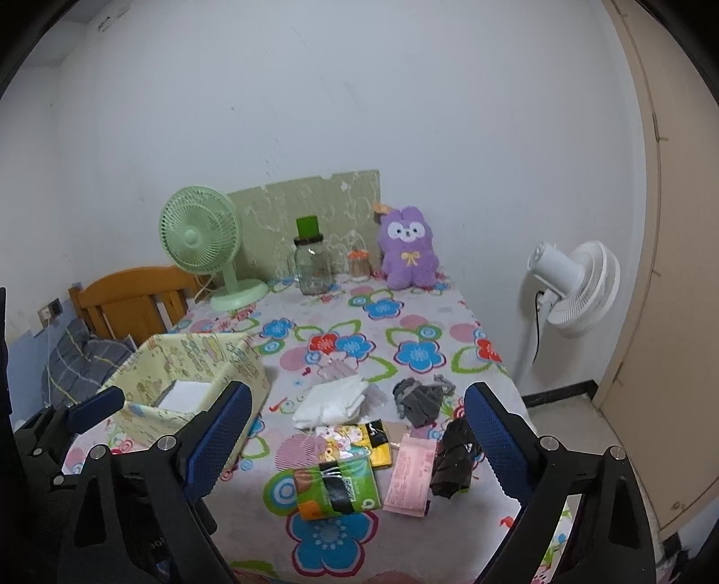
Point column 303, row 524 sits 20.1 cm from the camera.
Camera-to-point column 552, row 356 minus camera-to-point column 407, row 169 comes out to 26.1 cm.
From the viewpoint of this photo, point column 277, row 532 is 19.2 cm away.
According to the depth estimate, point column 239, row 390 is 10.3 cm from the camera.
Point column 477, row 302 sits 82.6 cm from the camera.
